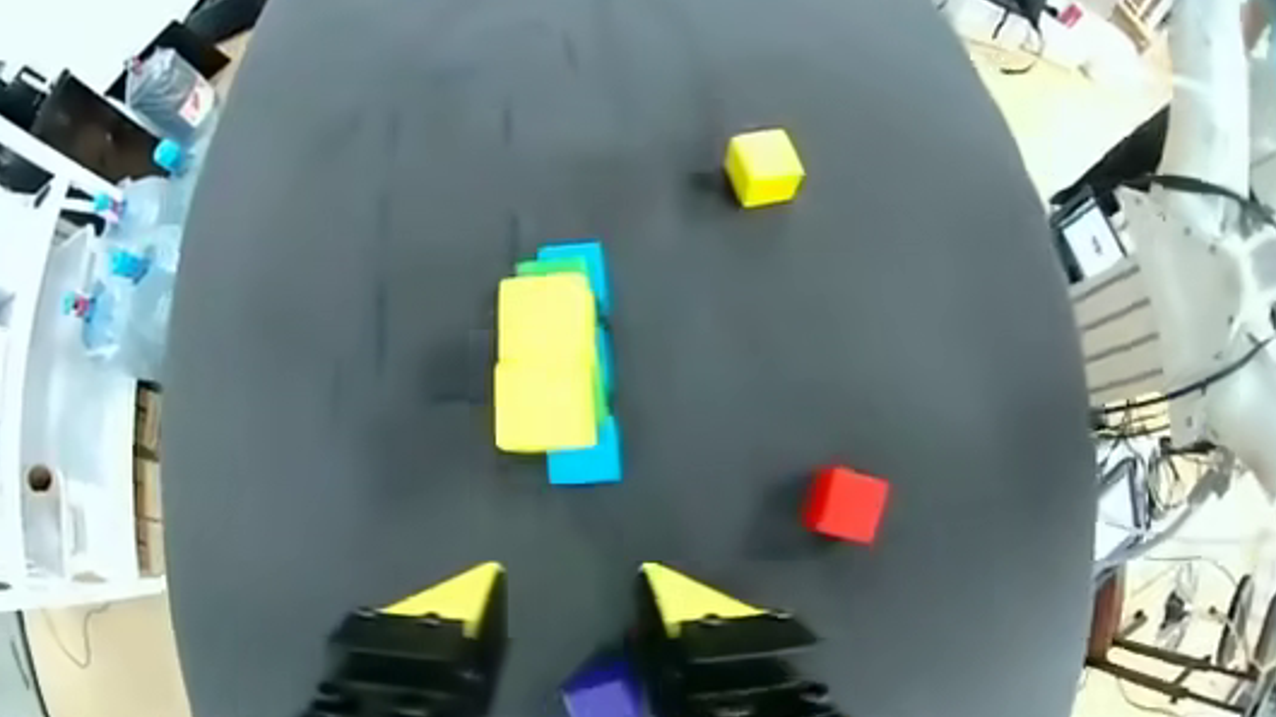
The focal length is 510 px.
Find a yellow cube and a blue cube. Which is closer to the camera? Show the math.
Yellow cube: at (542, 403), depth ≈ 17.1 cm
Blue cube: at (576, 465), depth ≈ 22.3 cm
Compare the depths: 17.1 < 22.3
Answer: yellow cube
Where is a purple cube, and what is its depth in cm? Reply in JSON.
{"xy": [603, 703], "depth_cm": 20.3}
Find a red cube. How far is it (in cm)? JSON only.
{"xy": [843, 506], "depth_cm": 20.3}
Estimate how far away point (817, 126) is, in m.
0.27
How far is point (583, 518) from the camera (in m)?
0.25
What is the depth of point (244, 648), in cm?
26.4
